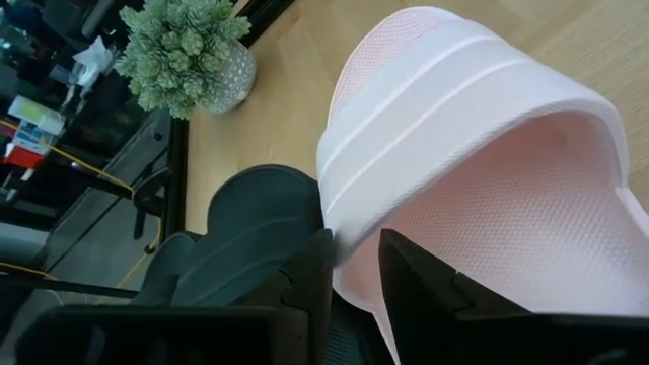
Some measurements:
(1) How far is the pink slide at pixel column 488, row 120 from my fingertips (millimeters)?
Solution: 54 mm
